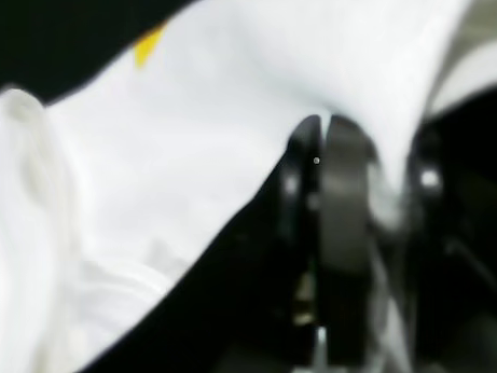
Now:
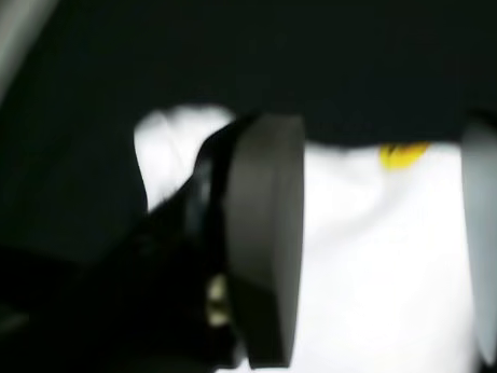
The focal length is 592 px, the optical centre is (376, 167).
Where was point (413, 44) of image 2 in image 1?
out of view
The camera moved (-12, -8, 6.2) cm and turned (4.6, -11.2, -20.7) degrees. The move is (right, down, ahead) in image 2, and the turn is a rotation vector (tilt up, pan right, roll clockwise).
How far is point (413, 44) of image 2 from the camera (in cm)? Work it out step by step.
In image 1: out of view, so can't triangulate
Estimated depth ≈ 33.6 cm
